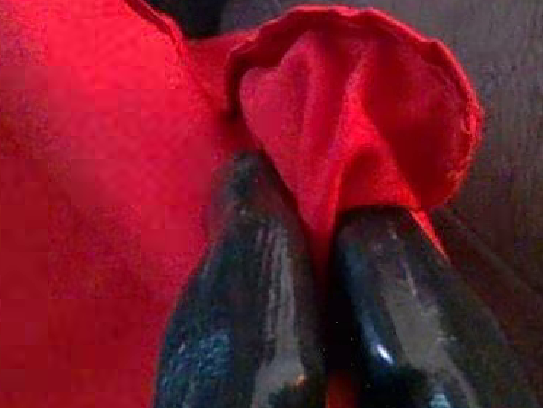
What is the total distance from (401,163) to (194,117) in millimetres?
57

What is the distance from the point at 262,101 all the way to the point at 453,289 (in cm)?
4.1

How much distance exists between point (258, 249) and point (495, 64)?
181 millimetres

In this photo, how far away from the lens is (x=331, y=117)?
0.08 metres

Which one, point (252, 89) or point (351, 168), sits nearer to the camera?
point (351, 168)

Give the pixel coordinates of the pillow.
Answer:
(47, 197)

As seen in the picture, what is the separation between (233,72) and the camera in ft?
0.34

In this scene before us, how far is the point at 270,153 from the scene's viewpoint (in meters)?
0.08

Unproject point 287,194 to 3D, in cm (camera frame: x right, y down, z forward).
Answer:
(0.2, -0.1, 7.5)

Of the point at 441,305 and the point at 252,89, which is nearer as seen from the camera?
the point at 441,305

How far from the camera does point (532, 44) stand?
8.43 inches

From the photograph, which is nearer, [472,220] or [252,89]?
[252,89]

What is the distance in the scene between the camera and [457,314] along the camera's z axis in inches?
2.48

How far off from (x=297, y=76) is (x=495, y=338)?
0.142 feet

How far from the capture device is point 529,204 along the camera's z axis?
20.3cm

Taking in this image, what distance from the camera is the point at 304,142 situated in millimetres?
76

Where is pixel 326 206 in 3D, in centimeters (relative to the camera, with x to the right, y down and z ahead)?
(0.7, 0.0, 7.2)

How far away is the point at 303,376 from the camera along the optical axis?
5.8 cm
